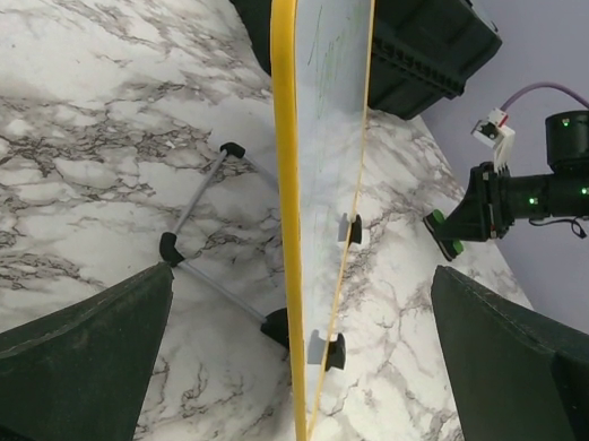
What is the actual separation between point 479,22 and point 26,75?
22.92 inches

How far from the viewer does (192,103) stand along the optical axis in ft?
1.397

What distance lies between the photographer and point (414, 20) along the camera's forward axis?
0.553m

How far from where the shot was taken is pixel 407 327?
473mm

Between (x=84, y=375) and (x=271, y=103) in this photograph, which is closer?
(x=84, y=375)

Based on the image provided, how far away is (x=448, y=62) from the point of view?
2.237 ft

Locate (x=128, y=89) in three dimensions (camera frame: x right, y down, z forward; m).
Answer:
(-0.139, -0.109, 0.378)

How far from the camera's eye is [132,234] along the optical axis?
30.9cm

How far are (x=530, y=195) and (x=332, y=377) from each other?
0.356m

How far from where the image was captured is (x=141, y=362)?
0.129 meters

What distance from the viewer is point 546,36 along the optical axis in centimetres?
75.7

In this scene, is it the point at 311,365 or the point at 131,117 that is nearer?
the point at 311,365

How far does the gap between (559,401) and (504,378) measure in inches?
0.86

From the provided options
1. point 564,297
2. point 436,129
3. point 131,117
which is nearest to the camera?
point 131,117

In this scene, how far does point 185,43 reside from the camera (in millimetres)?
469

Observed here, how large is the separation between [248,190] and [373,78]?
33.2 centimetres

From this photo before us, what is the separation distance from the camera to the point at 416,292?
52.4 cm

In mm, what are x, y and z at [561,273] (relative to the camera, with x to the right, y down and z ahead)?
(482, 95, 768)

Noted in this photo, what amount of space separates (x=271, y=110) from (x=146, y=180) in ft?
0.714

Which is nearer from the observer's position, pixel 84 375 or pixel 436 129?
pixel 84 375

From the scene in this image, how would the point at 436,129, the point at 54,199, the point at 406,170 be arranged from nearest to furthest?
the point at 54,199, the point at 406,170, the point at 436,129

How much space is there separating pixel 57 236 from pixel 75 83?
0.136 m

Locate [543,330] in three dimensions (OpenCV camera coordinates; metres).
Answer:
(0.051, 0.022, 0.087)
